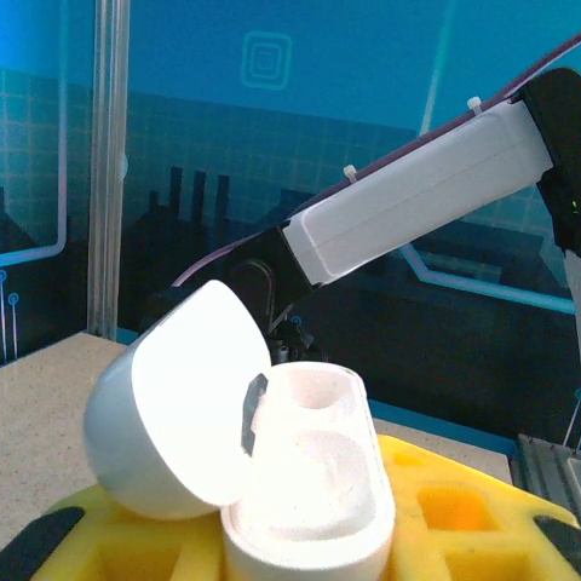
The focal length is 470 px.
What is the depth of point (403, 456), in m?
0.082
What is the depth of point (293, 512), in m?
0.062
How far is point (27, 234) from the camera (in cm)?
69.1
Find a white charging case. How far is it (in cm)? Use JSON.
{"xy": [199, 429], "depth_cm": 6.6}
